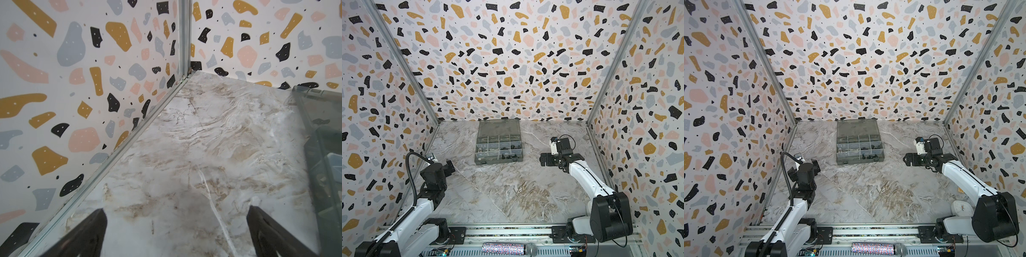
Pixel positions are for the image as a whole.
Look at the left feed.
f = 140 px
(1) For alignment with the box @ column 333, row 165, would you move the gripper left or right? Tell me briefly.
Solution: Right.
